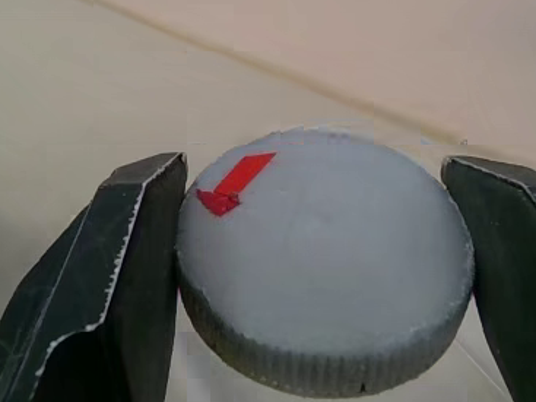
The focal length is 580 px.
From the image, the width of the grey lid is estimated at 1.7 inches.
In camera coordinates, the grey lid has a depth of 3.1 inches.
